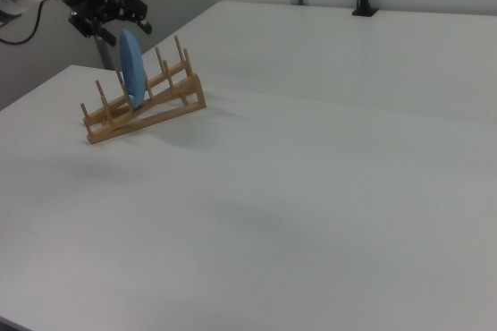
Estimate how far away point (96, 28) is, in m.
1.082
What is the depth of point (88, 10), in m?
1.009
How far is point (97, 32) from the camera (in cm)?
110.1
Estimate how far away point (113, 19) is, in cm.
106.8
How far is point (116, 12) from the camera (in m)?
1.050
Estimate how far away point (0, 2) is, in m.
0.843
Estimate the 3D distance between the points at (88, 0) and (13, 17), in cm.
14.7
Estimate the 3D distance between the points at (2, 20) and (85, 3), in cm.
16.0
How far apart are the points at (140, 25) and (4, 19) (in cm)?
26.8
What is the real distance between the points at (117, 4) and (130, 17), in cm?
3.6
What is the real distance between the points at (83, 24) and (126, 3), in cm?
12.5
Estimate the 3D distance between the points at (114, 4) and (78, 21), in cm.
9.6
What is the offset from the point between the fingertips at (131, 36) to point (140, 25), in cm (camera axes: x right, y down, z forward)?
3.1, -1.4, -4.5
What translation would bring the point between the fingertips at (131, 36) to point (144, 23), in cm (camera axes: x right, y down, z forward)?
3.7, -1.8, -4.4
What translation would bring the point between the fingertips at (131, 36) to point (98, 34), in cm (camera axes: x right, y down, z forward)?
-6.1, 0.0, -2.3
